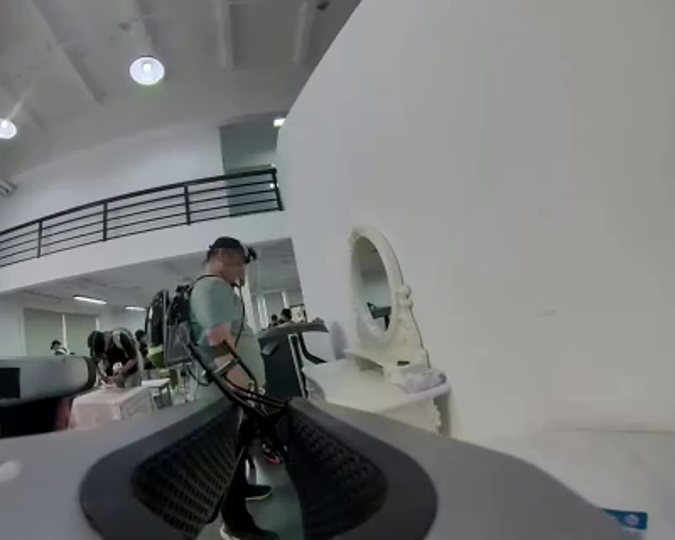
Compute the depth of the spot at (274,76) in camera coordinates. Report lengths in m.
Answer:
4.27 metres
How far into the scene is the spot at (323,238), counting from the camera (m)?
Answer:
2.34 metres
At what distance from the camera does the spot at (176,105) appear (m)?
Answer:
3.66 metres
How far off is the spot at (166,216) from whoever took this picture (m)?
Answer:
3.42 metres
